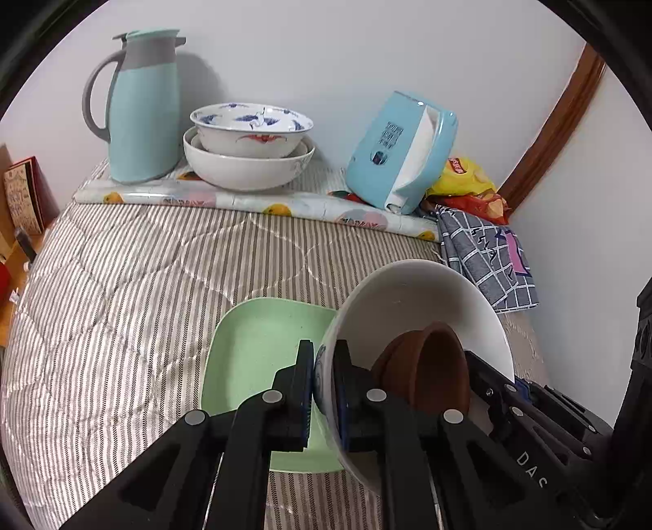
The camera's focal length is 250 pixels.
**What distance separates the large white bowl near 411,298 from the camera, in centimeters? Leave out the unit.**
13.9

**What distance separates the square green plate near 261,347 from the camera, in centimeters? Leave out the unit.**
21.3

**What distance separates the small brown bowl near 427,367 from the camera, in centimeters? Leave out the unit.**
12.5

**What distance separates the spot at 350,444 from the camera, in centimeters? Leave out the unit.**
6.5

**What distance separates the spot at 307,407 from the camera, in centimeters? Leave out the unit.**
7.7

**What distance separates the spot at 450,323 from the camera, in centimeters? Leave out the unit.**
14.5

